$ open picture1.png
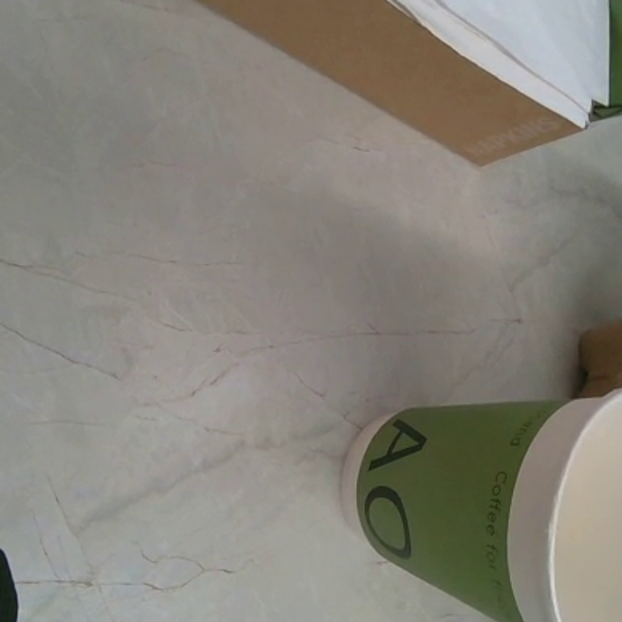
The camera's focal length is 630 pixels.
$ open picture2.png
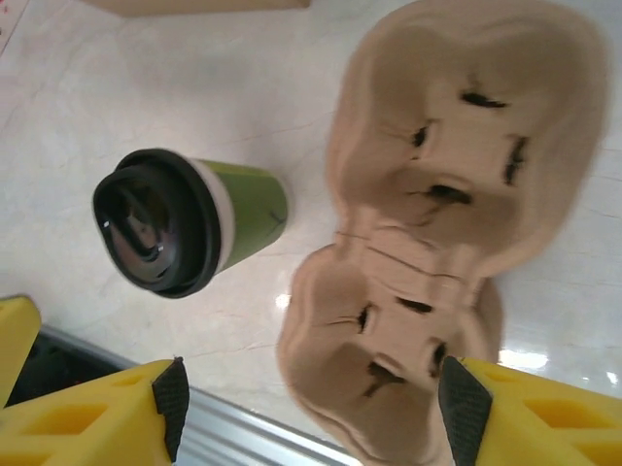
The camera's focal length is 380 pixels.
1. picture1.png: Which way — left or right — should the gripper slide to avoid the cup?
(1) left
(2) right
1
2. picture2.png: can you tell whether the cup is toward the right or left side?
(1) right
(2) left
2
